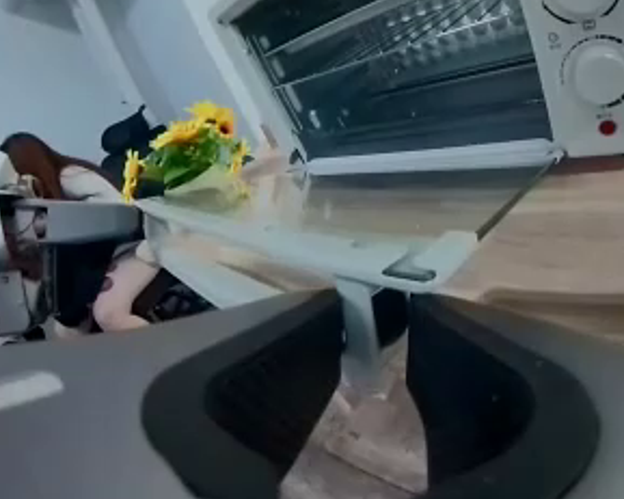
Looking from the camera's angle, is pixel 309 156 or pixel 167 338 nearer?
pixel 167 338

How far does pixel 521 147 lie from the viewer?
22.4 centimetres

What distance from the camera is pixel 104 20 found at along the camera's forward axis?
1.402m

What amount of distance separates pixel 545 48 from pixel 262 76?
0.322 m

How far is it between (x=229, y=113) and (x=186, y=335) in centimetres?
49.1

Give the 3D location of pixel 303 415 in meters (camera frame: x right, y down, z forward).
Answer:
(-0.004, 0.053, 0.107)

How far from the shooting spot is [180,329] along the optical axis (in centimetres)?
8.7

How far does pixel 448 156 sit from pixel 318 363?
0.787 ft

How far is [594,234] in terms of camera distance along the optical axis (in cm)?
17.4

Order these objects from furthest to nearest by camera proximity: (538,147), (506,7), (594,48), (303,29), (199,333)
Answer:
1. (303,29)
2. (538,147)
3. (506,7)
4. (594,48)
5. (199,333)

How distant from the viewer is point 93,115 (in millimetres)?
1694

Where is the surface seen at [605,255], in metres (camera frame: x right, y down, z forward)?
(0.179, 0.019, 0.161)

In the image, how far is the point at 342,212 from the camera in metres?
0.364

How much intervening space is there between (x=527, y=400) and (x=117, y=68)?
2069mm

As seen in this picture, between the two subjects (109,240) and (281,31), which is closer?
(109,240)

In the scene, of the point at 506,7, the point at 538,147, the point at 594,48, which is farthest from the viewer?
the point at 538,147

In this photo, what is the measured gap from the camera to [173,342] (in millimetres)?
82

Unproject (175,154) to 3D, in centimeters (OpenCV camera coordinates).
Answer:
(-21.0, -13.2, 47.7)

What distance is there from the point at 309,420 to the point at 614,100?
0.781 feet

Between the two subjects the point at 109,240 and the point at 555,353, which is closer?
the point at 555,353

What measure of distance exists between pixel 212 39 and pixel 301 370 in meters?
1.503

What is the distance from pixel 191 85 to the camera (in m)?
1.477

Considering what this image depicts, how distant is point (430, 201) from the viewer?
0.968ft
